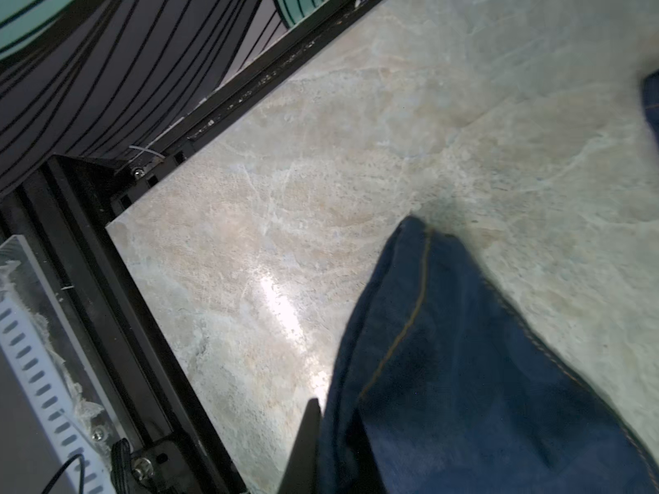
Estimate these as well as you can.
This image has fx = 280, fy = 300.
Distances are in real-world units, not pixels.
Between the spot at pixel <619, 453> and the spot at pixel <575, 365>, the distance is 2.0 inches.
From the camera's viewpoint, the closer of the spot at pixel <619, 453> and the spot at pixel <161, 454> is the spot at pixel <619, 453>.
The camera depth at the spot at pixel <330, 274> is 7.1 inches.
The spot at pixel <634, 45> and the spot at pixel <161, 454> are 14.8 inches apart.
